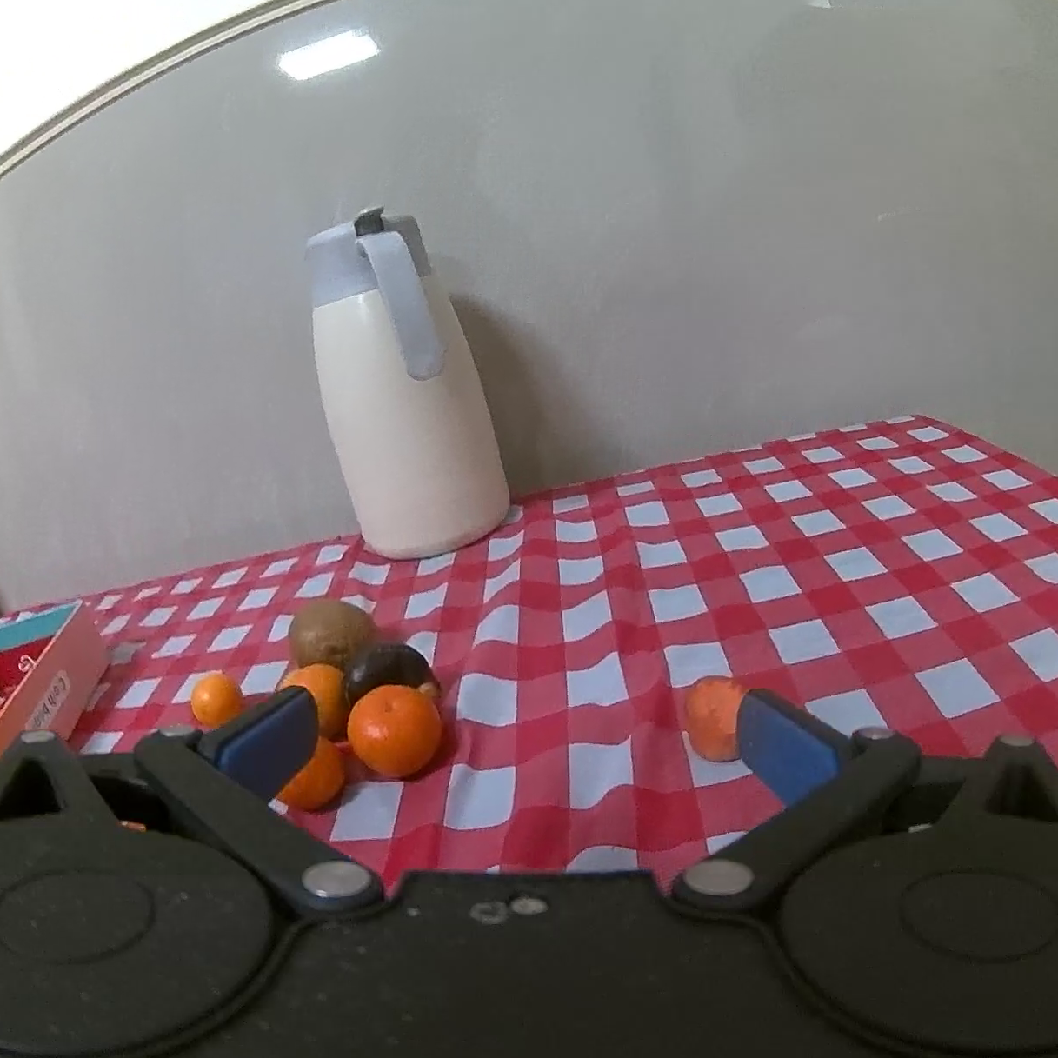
Query: When the kiwi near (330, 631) is dragged toward the photo's centre, which side of it trails, right or left?
Result: left
Query: Turn the image a quarter turn counterclockwise. Which of the kiwi or the jug would then be further left?
Result: the jug
